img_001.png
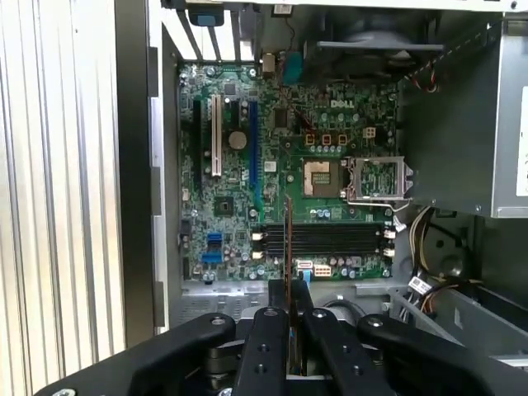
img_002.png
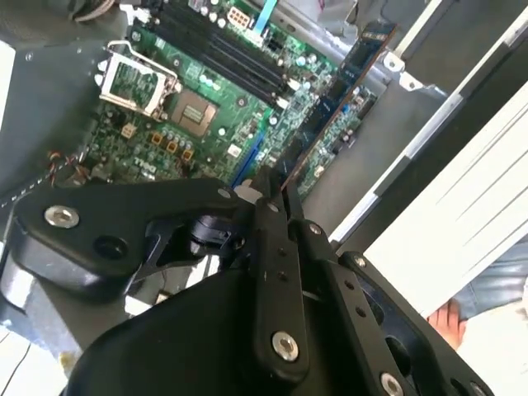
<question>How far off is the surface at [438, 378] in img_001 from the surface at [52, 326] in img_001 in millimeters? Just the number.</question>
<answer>435</answer>
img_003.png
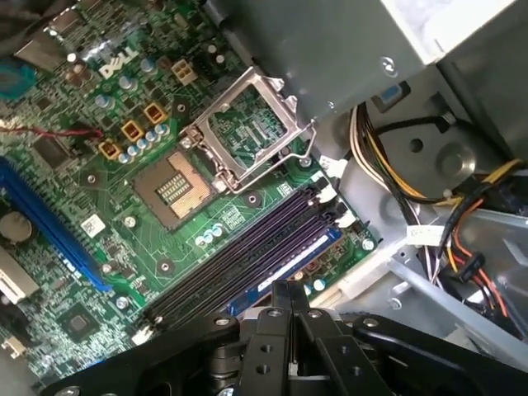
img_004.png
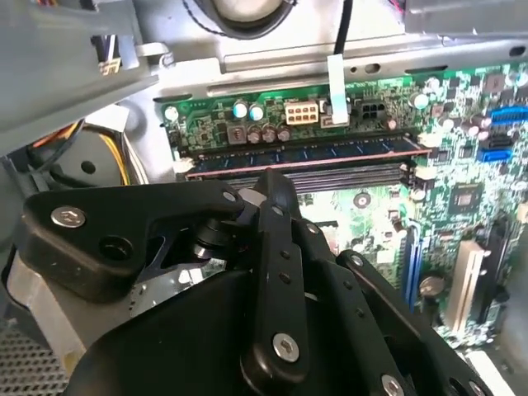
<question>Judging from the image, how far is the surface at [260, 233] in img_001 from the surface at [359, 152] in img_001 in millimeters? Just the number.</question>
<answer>145</answer>
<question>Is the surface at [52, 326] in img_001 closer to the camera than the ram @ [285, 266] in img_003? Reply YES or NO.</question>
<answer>NO</answer>
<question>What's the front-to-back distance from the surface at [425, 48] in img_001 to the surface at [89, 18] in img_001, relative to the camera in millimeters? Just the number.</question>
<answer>132</answer>
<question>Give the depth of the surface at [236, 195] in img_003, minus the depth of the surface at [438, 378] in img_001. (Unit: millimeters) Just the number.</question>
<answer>127</answer>
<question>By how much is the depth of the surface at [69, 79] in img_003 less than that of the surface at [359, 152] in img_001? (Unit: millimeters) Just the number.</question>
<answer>167</answer>
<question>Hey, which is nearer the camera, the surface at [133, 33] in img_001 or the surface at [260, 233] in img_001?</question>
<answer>surface at [133, 33] in img_001</answer>
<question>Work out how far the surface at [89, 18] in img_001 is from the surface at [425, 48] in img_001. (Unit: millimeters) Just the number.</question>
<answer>346</answer>
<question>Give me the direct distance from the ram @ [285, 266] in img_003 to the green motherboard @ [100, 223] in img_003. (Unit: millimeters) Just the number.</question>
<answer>124</answer>
